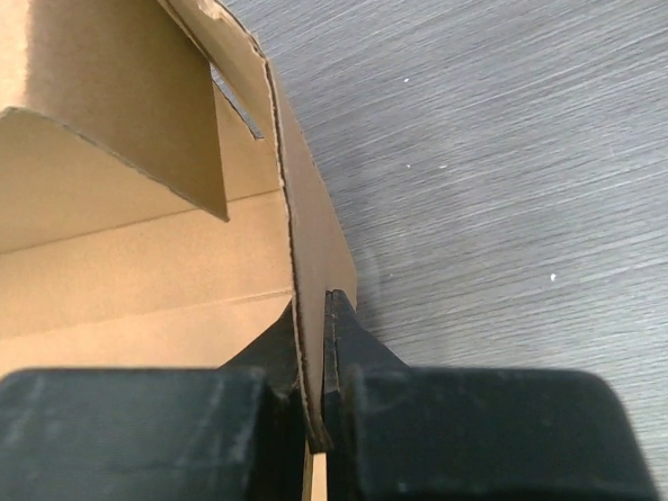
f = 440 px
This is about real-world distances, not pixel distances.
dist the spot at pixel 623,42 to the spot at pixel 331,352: 25.6cm
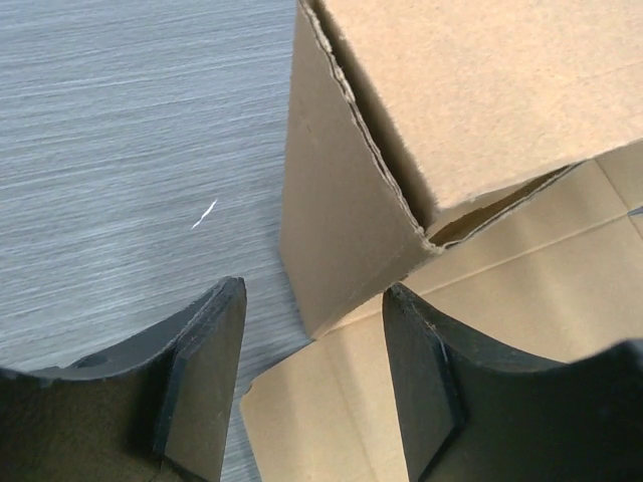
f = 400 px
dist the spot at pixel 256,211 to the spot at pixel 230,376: 14.7cm
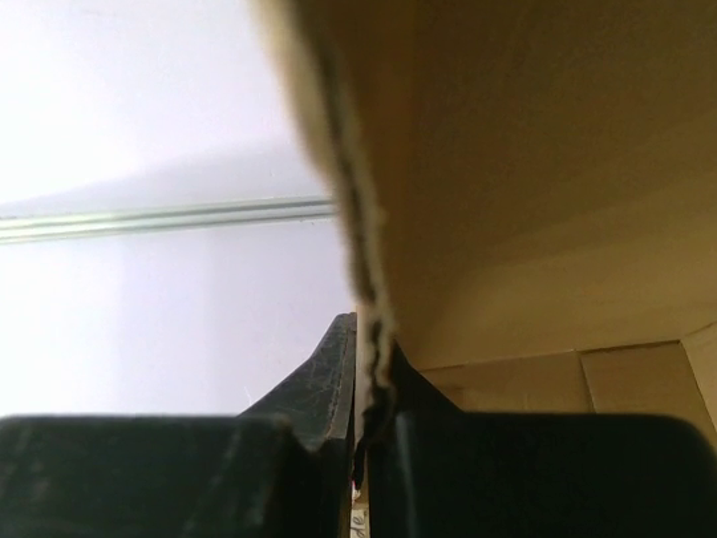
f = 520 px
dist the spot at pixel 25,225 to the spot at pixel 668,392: 90.0cm
